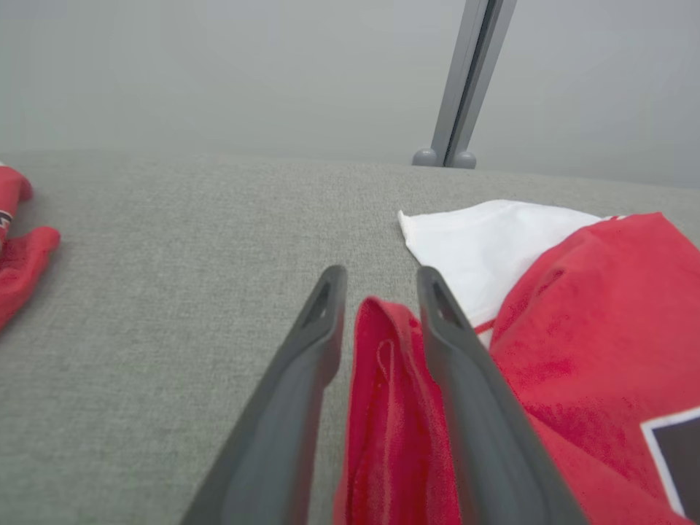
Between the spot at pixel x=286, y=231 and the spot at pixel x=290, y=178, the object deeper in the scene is the spot at pixel x=290, y=178.
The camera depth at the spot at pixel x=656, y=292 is 15cm.
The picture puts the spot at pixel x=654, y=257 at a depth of 17cm.
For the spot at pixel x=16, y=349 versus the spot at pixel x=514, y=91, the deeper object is the spot at pixel x=514, y=91.
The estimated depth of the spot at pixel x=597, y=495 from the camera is 9cm.
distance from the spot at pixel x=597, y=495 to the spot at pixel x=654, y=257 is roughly 14cm
